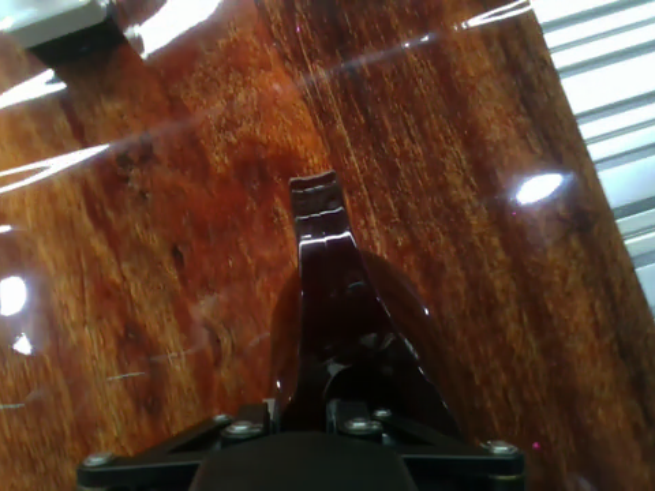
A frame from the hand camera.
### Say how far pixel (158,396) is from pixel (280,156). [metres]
0.212 m.

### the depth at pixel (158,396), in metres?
0.479 m.

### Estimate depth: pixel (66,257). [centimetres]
49.0 cm.

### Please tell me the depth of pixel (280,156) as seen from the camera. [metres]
0.495 m.

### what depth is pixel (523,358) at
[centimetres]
47.8 cm.

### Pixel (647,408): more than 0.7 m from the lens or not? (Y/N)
N.

